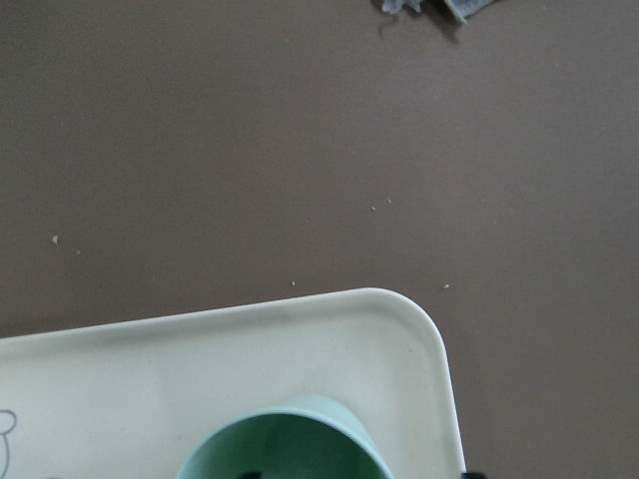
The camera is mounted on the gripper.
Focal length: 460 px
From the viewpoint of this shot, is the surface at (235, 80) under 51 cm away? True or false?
true
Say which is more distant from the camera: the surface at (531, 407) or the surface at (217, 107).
surface at (217, 107)
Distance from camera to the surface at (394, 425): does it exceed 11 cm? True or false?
true
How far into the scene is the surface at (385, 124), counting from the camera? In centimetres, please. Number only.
24.5
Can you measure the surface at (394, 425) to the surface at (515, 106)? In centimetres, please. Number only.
17.3
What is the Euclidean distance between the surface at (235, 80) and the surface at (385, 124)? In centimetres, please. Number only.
8.7
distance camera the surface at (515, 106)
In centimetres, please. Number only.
24.0
